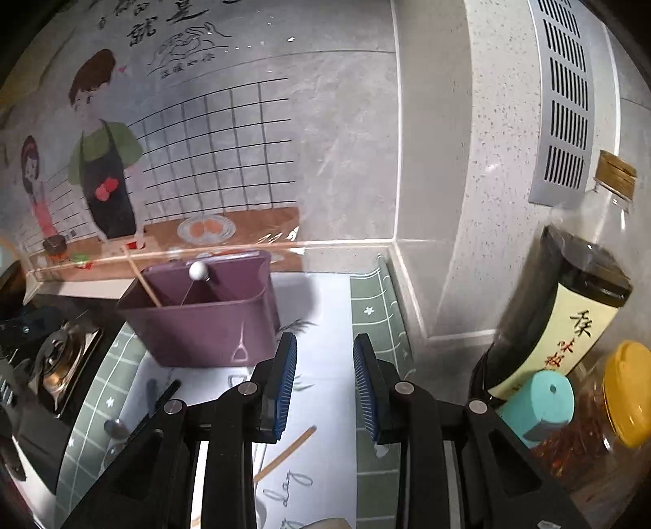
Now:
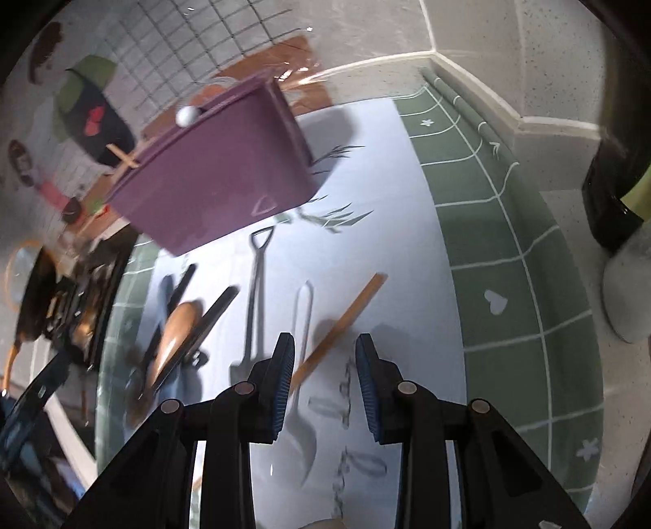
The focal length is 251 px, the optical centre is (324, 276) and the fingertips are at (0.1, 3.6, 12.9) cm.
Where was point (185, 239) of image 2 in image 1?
[171, 356]
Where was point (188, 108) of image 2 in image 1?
[200, 264]
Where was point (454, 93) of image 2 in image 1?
[393, 296]
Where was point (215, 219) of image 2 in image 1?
[199, 353]
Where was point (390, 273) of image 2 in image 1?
[318, 426]
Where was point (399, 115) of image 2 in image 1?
[351, 297]
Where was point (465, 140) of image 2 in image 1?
[391, 335]
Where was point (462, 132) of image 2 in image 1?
[390, 328]
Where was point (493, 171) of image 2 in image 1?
[401, 367]
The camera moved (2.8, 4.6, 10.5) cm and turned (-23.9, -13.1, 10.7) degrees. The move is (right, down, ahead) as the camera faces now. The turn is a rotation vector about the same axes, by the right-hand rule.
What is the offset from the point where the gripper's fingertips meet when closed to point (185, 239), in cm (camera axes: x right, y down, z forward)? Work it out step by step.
In image 1: (171, 356)
Lens distortion: too large to triangulate
Estimated depth ~ 22.1 cm
Right of the camera ~ -13.9 cm
Down from the camera ~ -3.7 cm
From the fingertips = (right, down, depth) - fingertips = (-13.9, -3.7, 22.1) - (0.1, 3.6, 12.9) = (-14.0, -7.3, 9.2) cm
Would closing now pinch that exact spot? no
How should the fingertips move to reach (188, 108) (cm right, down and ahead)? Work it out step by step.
In image 1: (200, 264)
Lens distortion: too large to triangulate
Estimated depth ~ 16.0 cm
Right of the camera ~ -12.0 cm
Down from the camera ~ -14.9 cm
From the fingertips = (right, down, depth) - fingertips = (-12.0, -14.9, 16.0) - (0.1, 3.6, 12.9) = (-12.1, -18.5, 3.1) cm
Would closing now pinch that exact spot? no
